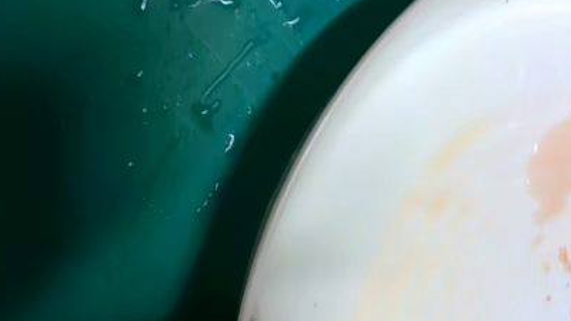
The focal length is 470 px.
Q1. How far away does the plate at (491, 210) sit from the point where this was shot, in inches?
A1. 4.5 in

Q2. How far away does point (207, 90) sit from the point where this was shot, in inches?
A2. 3.4 in

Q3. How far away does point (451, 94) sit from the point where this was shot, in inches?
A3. 4.2 in

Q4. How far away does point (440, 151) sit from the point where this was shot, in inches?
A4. 4.2 in

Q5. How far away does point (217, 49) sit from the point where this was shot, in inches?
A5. 3.4 in

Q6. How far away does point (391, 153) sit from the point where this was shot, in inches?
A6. 4.0 in

